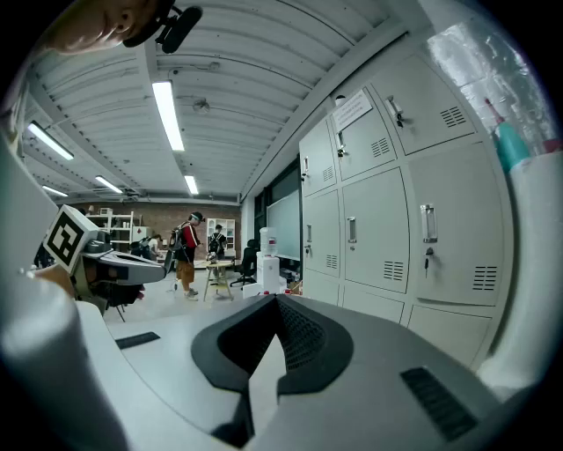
Q1. How much is the distance from point (x=300, y=260) to point (x=274, y=232)? [cm] Digits only.
A1. 59

Q2. Tell me if point (x=300, y=260) is farther away than point (x=197, y=184). Write 1 for yes and 0 for no.
A2. 0

Q3. Of point (x=187, y=159) and point (x=164, y=210), which sits deeper in the scene?
A3. point (x=164, y=210)

Q4. point (x=344, y=264) further from lens than point (x=274, y=232)
Write 1 for yes and 0 for no.
A4. 0

